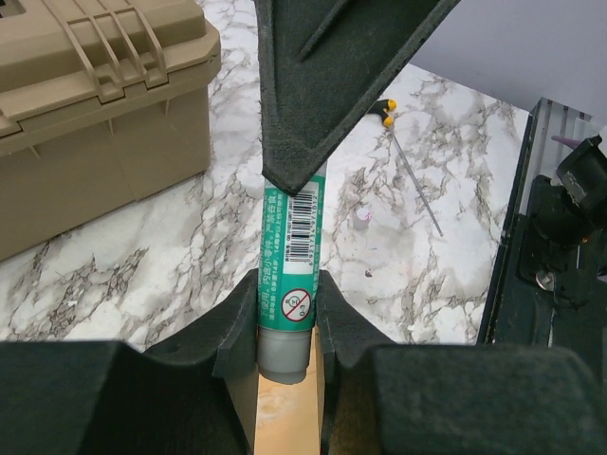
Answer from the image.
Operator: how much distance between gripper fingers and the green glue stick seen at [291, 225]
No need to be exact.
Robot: around 4 centimeters
